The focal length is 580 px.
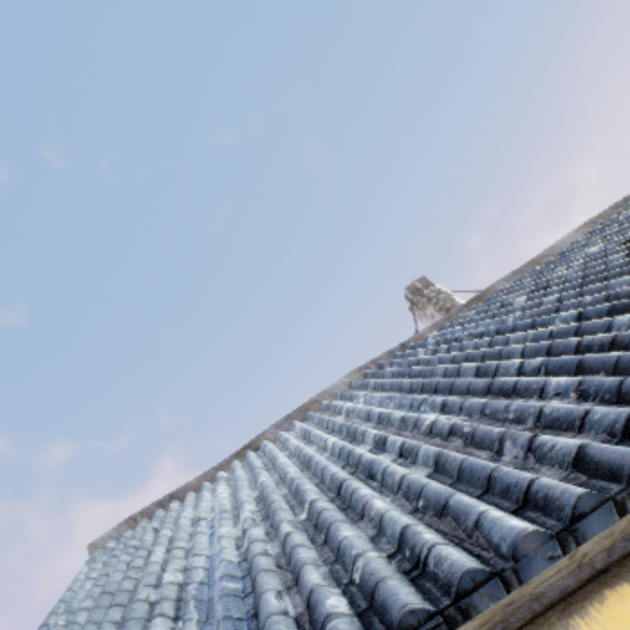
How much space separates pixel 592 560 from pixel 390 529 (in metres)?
0.69

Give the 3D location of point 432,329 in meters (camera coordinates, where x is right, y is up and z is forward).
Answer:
(1.22, -0.22, 6.39)

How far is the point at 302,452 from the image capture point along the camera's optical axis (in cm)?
418

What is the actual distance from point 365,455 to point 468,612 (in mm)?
1605

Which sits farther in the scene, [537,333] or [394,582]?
[537,333]

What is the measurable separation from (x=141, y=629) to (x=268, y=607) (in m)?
1.05

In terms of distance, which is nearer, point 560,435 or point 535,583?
point 535,583

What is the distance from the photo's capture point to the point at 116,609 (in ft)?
9.74

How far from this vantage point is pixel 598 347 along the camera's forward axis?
2.78 metres

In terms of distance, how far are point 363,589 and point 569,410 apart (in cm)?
100

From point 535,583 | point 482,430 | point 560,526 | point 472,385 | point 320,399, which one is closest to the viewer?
point 560,526

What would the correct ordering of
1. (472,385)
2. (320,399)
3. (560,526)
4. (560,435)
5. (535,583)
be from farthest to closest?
(320,399) > (472,385) > (560,435) > (535,583) > (560,526)

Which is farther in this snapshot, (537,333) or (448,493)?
(537,333)

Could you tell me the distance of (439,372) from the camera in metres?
4.16

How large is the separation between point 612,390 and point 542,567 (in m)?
0.86

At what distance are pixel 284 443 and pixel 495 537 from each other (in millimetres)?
3681

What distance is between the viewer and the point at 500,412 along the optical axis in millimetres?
2636

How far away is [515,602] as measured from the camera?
1736mm

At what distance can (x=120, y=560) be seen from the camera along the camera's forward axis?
418cm

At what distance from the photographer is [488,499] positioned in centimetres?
196

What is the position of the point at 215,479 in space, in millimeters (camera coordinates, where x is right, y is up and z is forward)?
(-1034, -1724, 5703)

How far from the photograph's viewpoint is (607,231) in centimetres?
609

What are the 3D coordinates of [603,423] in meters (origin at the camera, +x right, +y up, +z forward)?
(0.93, -0.38, 1.98)
